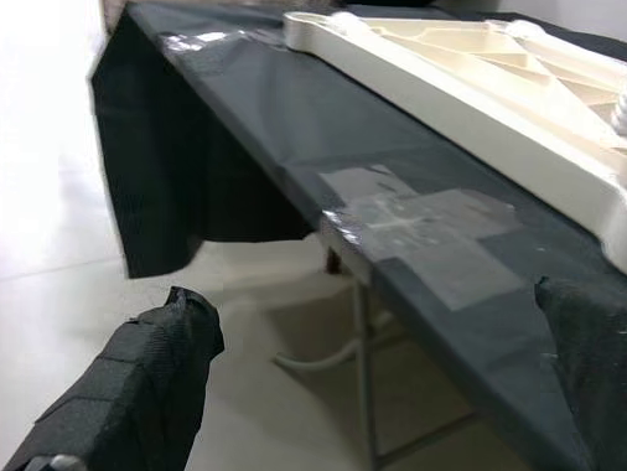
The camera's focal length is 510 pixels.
| nearer to lens (the spot at (337,464) / the spot at (57,408)) | the spot at (57,408) |
| the spot at (597,228) range from camera | 32 cm |
| the spot at (210,345) → the spot at (568,366) length | 7 cm |
| the spot at (568,366) distance to camera | 9 cm |
| camera-to-spot at (338,237) distance | 31 cm |
| the spot at (210,345) depth (from camera) | 10 cm |
